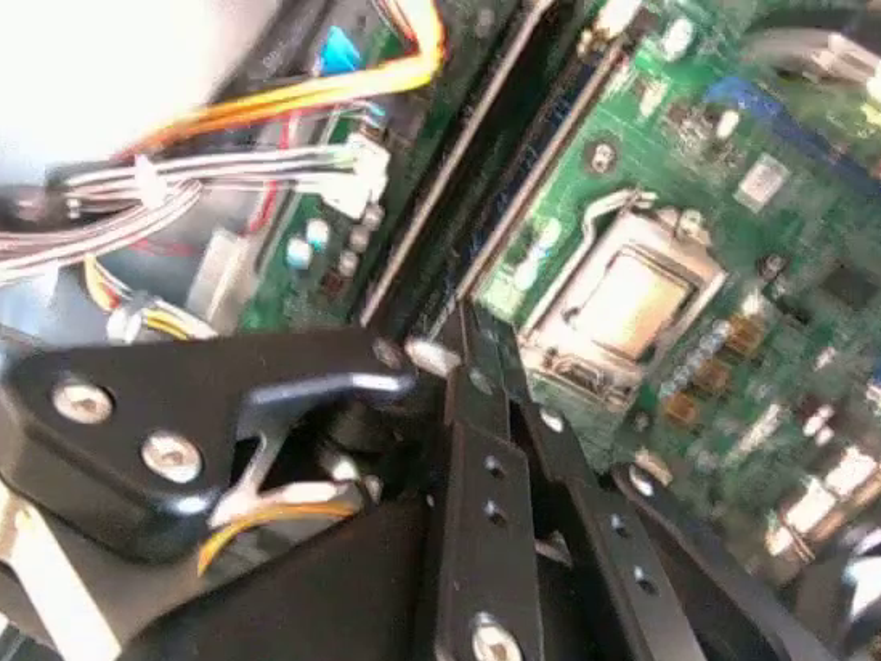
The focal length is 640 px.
estimated width of the square silver processor ... 65 mm
distance from camera to the square silver processor ... 224 mm
